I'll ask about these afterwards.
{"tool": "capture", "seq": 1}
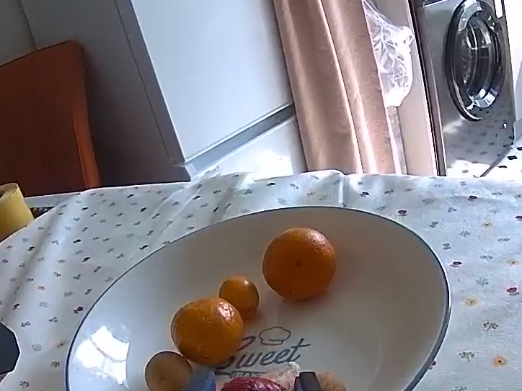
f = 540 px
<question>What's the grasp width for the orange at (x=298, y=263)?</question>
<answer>4.5 centimetres</answer>
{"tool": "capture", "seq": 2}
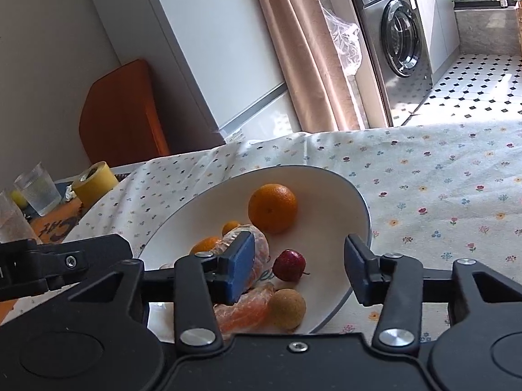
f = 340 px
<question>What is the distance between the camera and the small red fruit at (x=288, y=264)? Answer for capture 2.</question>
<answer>24.1 centimetres</answer>
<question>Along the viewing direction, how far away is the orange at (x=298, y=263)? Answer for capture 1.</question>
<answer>31.3 centimetres</answer>
